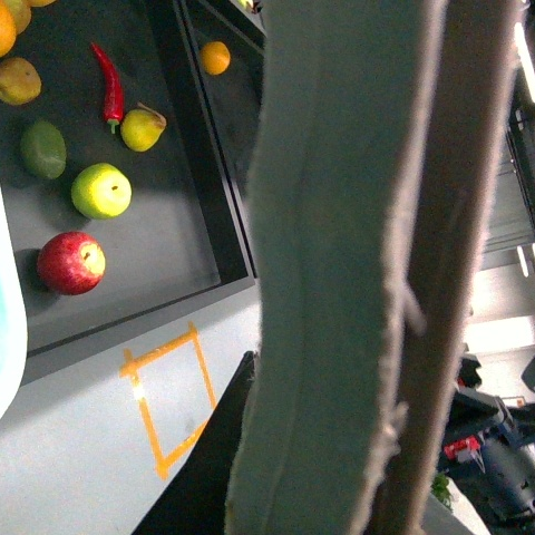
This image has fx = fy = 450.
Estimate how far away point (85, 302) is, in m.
0.628
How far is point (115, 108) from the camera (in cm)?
74.9
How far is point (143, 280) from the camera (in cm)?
75.6
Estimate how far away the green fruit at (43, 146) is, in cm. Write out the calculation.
True span ≈ 7.2 cm
Endpoints: (43, 120), (43, 177)
Span in pixels = 177 - 120 = 57 px
Depth = focal length × true span / span in pixels = 450 × 7.2 / 57 = 56.8 cm
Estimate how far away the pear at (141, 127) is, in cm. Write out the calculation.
True span ≈ 7.6 cm
Endpoints: (129, 147), (152, 110)
Span in pixels = √((152 - 129)² + (147 - 110)²) = 44 px
Depth = focal length × true span / span in pixels = 450 × 7.6 / 44 = 77.7 cm
